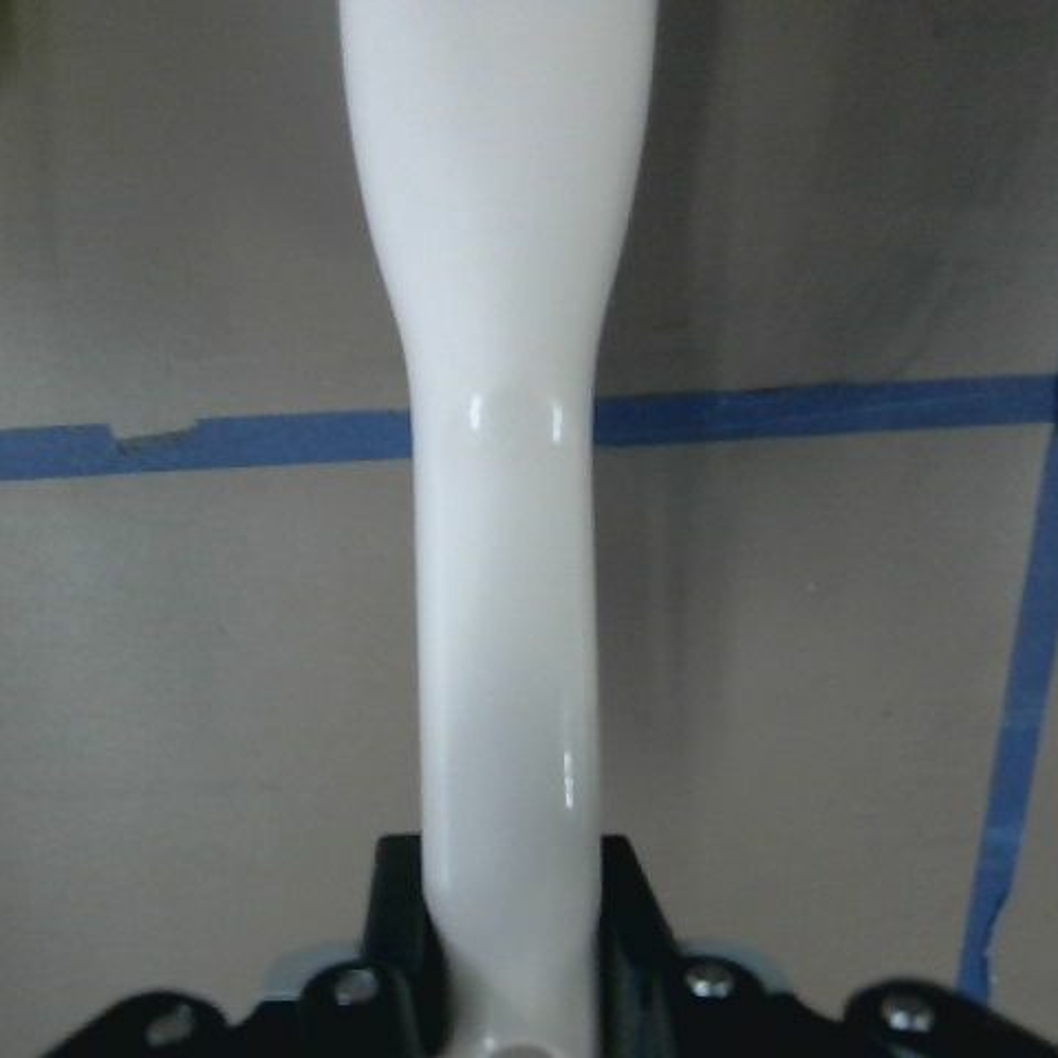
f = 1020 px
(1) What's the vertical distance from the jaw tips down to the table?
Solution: around 6.2 cm
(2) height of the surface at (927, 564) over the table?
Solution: around 0.0 cm
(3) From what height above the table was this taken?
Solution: around 19.2 cm
